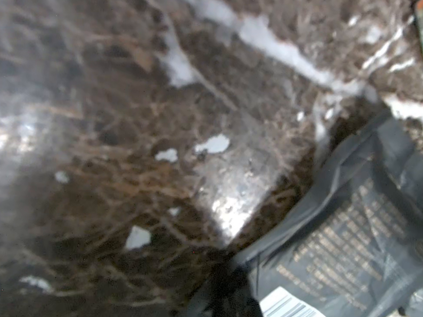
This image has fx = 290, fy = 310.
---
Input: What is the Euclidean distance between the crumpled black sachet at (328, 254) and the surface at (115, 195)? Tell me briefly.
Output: It's about 68 millimeters.
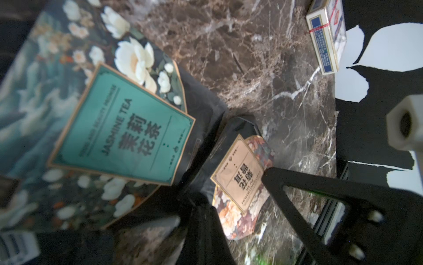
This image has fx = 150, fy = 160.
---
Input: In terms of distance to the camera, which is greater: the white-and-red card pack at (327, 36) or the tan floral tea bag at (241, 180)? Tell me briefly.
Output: the white-and-red card pack
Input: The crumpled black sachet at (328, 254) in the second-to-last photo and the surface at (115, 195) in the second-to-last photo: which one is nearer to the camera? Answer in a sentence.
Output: The nearer one is the surface at (115, 195) in the second-to-last photo.
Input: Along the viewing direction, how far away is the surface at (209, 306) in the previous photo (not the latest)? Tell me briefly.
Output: Roughly 93 millimeters.
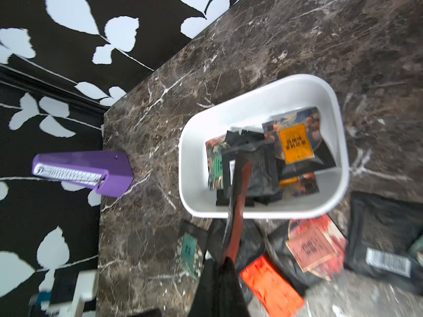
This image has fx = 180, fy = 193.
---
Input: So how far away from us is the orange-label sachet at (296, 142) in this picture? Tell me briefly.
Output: 252 millimeters.
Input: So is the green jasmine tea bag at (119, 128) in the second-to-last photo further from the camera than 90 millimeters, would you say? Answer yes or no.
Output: No.
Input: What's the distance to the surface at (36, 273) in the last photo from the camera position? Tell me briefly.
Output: 484 millimeters or so.
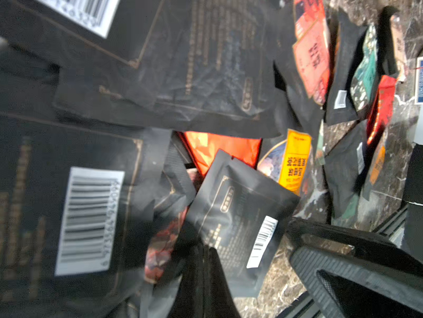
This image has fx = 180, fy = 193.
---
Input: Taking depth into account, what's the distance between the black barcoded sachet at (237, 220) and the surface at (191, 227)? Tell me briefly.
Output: They're about 29 millimeters apart.
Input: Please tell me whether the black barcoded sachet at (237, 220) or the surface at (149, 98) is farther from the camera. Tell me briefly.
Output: That's the black barcoded sachet at (237, 220).
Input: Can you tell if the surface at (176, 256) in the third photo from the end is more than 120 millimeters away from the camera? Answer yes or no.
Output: No.
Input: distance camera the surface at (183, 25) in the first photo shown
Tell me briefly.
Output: That's 61 millimeters.
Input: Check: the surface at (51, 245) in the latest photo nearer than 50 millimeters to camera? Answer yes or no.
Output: No.
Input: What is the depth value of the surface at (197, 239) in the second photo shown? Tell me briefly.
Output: It's about 68 millimeters away.
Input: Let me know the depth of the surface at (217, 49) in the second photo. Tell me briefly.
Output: Estimated at 97 millimeters.
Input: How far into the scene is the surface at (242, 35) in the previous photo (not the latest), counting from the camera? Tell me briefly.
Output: Around 363 millimeters.
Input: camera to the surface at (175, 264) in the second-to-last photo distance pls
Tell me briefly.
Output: Its depth is about 374 millimeters.
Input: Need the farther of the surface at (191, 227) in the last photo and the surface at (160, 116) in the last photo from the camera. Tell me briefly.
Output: It's the surface at (191, 227) in the last photo.
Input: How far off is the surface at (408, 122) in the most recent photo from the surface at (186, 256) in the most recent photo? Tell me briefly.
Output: Looks like 493 millimeters.
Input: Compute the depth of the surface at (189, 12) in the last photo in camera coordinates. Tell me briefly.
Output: 68 millimeters from the camera.
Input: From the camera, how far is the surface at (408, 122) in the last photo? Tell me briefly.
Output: 359 millimeters or so.
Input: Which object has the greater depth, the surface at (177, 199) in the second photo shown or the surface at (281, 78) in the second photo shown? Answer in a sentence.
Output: The farther one is the surface at (281, 78) in the second photo shown.
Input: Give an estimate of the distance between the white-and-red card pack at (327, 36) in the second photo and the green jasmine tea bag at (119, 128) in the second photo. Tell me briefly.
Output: Roughly 236 millimeters.
